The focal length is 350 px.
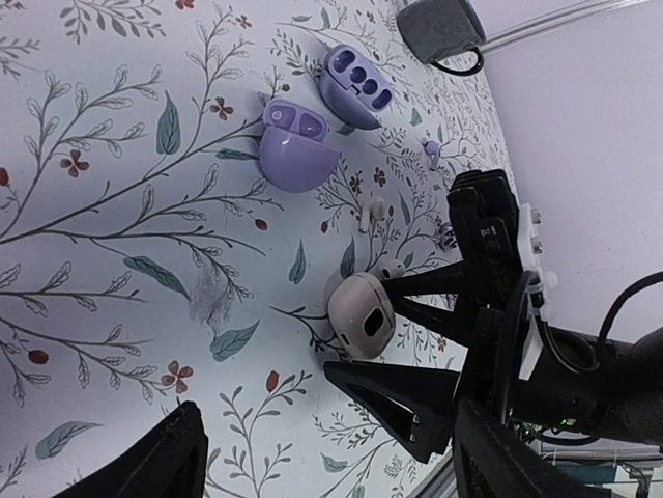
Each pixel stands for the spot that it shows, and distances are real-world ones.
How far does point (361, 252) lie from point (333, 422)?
118 mm

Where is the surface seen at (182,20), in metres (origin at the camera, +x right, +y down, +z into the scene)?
(-0.085, -0.131, 0.166)

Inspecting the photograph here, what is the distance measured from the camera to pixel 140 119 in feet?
0.47

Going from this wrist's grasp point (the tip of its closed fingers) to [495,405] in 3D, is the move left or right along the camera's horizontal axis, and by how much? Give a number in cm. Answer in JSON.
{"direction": "right", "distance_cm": 6.7}

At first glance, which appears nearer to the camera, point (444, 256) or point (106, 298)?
point (106, 298)

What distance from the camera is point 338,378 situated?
0.609 ft

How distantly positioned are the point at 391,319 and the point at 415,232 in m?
0.11

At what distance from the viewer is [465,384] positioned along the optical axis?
0.463 ft

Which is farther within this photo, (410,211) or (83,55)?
(410,211)

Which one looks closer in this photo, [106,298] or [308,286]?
[106,298]

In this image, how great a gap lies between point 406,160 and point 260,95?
0.17 m

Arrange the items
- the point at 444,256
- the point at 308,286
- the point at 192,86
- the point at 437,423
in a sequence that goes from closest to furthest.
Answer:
the point at 437,423
the point at 192,86
the point at 308,286
the point at 444,256

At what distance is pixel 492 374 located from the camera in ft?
0.46

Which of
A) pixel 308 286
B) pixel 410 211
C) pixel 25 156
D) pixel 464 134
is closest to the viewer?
pixel 25 156

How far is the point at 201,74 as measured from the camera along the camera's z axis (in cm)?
17.3

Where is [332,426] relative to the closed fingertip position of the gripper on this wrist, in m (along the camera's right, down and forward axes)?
(0.002, 0.063, 0.109)

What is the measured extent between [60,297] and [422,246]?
282 millimetres

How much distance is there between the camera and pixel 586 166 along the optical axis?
0.60 m

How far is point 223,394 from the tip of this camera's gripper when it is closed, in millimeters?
83

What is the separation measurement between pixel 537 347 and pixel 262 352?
0.14m

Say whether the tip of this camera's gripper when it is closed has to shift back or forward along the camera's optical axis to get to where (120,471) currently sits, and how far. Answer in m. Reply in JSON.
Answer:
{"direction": "back", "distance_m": 0.037}

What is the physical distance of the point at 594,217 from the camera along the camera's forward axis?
0.60 metres

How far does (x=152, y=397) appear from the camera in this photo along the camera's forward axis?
0.13 meters

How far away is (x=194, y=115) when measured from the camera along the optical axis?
167mm

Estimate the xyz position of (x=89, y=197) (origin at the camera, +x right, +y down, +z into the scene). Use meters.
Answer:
(-0.100, -0.020, 0.124)

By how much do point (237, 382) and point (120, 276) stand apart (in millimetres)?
76

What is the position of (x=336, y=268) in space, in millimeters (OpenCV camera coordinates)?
(5, 15, 228)
